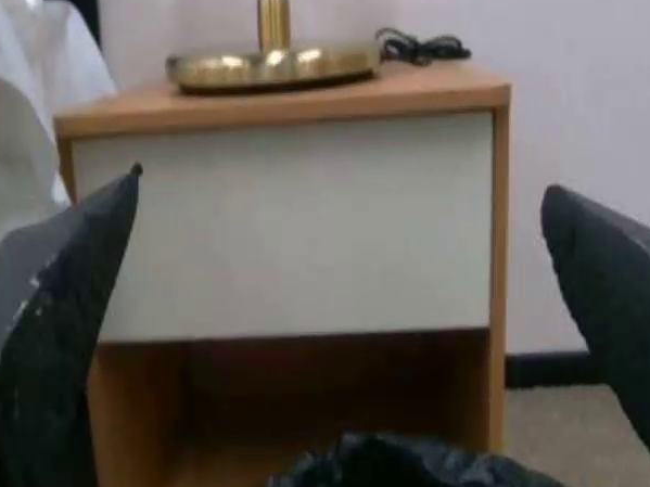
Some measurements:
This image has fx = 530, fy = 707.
Q1. Tell me the distance between the camera and the spot at pixel (505, 175).
A1. 0.443 m.

Q2. How far away from the viewer does the spot at pixel (478, 318) sit?
A2. 0.475 m.

Q3. What is the depth value of the spot at pixel (178, 257)?
A3. 0.458 m.

Q4. I want to know how far the spot at pixel (140, 252) is from the camera.
A4. 0.457 m.

